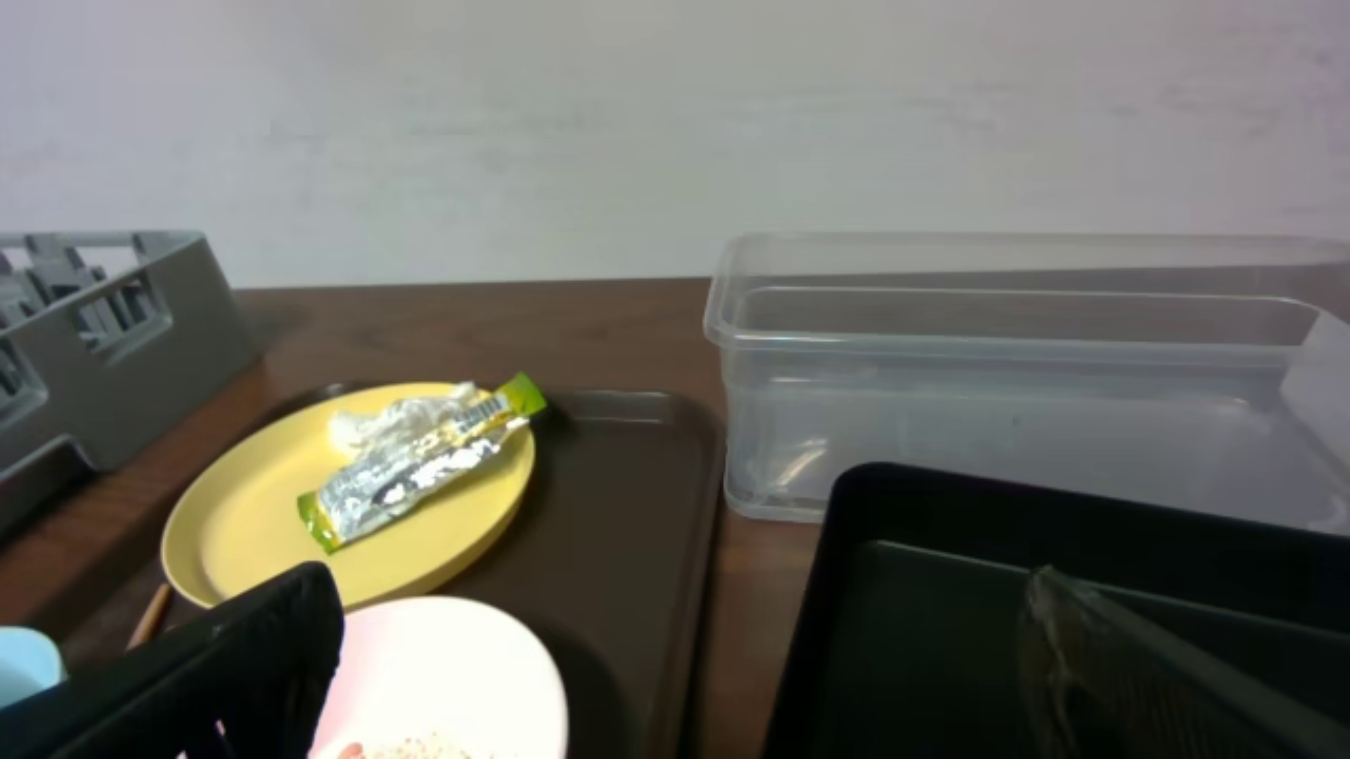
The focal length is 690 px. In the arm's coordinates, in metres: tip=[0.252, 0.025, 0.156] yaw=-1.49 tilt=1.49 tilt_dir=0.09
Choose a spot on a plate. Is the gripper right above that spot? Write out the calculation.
Plate: pixel (237, 538)
Where the gripper would land: below the picture
Error right in the picture ≈ -0.242 m
Error up in the picture ≈ 0.196 m
Picture right, in the arm's axes = (cos(yaw), sin(yaw)) = (cos(-1.49), sin(-1.49)) = (0.081, -0.997)
Picture up, in the arm's axes = (-sin(yaw), cos(yaw)) = (0.997, 0.081)
Move = error right × picture right + error up × picture up = -0.242 × (0.081, -0.997) + 0.196 × (0.997, 0.081) = (0.176, 0.257) m
New position = tip + move = (0.252, 0.025) + (0.176, 0.257) = (0.428, 0.282) m
Length of the move = √(0.176² + 0.257²) = 0.311 m
Lined up (within 0.02 m)? 0.311 ≥ 0.02, so no
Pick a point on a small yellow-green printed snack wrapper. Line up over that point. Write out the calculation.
Small yellow-green printed snack wrapper: pixel (406, 466)
Where the gripper would land: below the picture
Error right in the picture ≈ -0.153 m
Error up in the picture ≈ 0.219 m
Picture right, in the arm's axes = (cos(yaw), sin(yaw)) = (cos(-1.49), sin(-1.49)) = (0.081, -0.997)
Picture up, in the arm's axes = (-sin(yaw), cos(yaw)) = (0.997, 0.081)
Move = error right × picture right + error up × picture up = -0.153 × (0.081, -0.997) + 0.219 × (0.997, 0.081) = (0.206, 0.170) m
New position = tip + move = (0.252, 0.025) + (0.206, 0.170) = (0.458, 0.195) m
Length of the move = √(0.206² + 0.170²) = 0.267 m
Lined up to begin with (within 0.02 m)? 0.267 ≥ 0.02, so no
